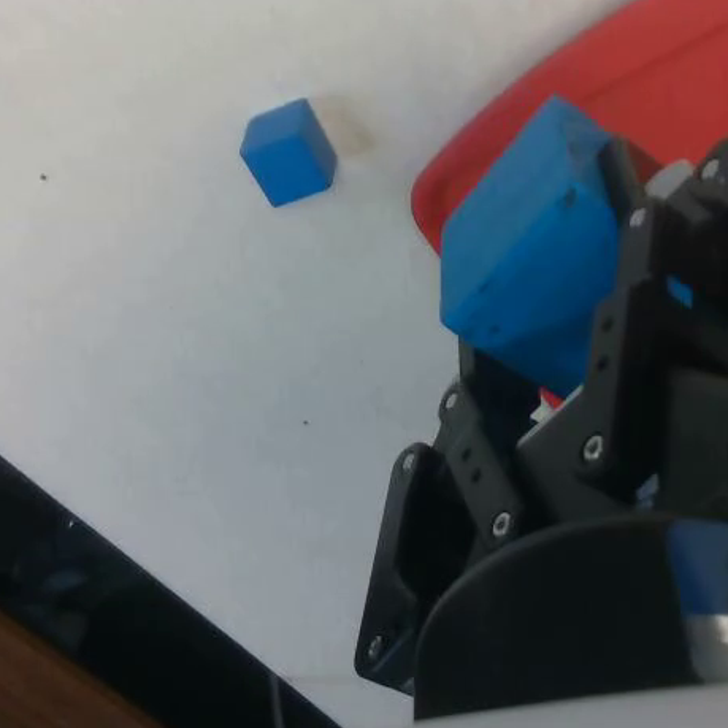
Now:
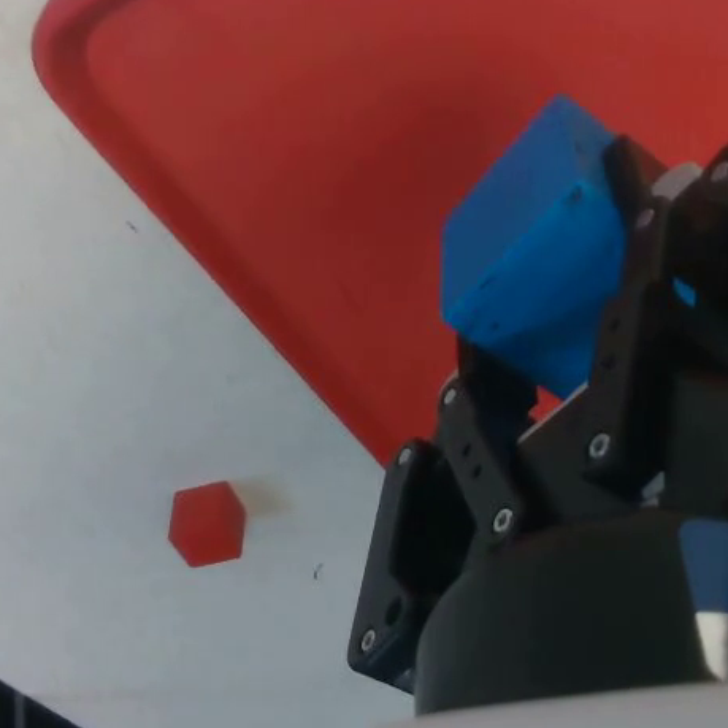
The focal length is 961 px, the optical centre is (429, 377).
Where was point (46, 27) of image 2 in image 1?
[427, 181]
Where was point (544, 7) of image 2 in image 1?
out of view
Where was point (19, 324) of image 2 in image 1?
[353, 391]
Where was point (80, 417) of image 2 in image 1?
[385, 465]
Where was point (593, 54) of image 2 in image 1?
out of view
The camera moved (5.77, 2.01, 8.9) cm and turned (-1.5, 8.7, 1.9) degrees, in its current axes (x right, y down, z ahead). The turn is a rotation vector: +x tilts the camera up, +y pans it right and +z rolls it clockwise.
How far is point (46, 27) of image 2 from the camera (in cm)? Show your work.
In image 1: (427, 181)
Lens distortion: small
With the camera's turn undone = (427, 181) rotated by (1.5, -8.7, -1.9) degrees = (272, 155)
Parallax in x = 272 − 46 = 226 px
Pixels from centre = 272 − 429 = -157 px
Depth = (focal length × move right − pixels from centre × move ahead) ÷ parallax = (961 × 5.77 − (-157) × 8.9) ÷ 226 = (5544.97 − (-1397.3)) ÷ 226 = 6942.27 ÷ 226 = 30.7 cm
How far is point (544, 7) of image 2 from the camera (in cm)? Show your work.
In image 1: out of view, so can't triangulate
Depth by eye ≈ 34.1 cm
